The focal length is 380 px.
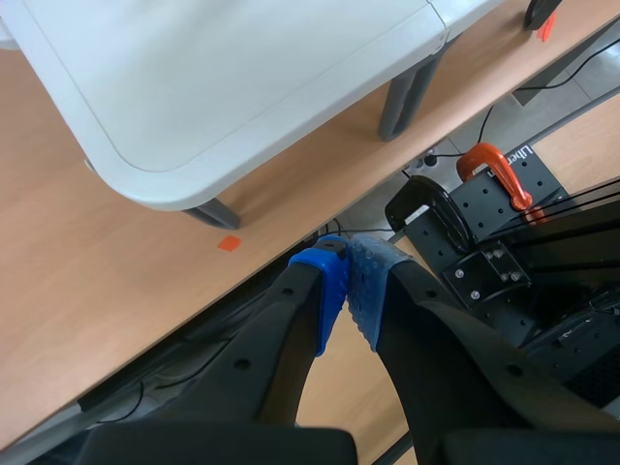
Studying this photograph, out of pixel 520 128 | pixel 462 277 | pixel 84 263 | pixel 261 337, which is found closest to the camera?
pixel 261 337

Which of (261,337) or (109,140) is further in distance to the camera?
(109,140)

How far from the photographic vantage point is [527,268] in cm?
38.7

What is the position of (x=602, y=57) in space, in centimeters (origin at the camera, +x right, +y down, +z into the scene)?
(91.5, -57.9, 119.6)

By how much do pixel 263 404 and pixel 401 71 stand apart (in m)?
0.295

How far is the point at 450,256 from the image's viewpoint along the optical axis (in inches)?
17.81

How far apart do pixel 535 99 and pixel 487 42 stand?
0.846 metres

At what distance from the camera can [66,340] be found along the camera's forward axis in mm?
491

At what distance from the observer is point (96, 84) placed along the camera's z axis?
0.901 ft

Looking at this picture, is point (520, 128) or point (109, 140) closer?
point (109, 140)

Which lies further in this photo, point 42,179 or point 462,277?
point 42,179

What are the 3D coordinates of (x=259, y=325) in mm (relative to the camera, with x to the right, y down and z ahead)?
(-12, 18, 81)

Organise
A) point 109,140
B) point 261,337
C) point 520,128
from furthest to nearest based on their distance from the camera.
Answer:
point 520,128 > point 109,140 > point 261,337

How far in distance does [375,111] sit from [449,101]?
0.098m

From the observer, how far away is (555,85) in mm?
1159

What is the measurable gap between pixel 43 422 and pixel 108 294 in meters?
0.181

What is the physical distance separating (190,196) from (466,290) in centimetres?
32.2

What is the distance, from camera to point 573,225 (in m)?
0.295

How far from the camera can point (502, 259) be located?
409 millimetres

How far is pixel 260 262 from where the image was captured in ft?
1.611

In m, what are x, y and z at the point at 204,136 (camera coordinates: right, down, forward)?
(-0.078, -0.075, 0.273)

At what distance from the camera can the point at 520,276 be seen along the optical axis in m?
0.396

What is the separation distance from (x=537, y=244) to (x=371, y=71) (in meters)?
0.221
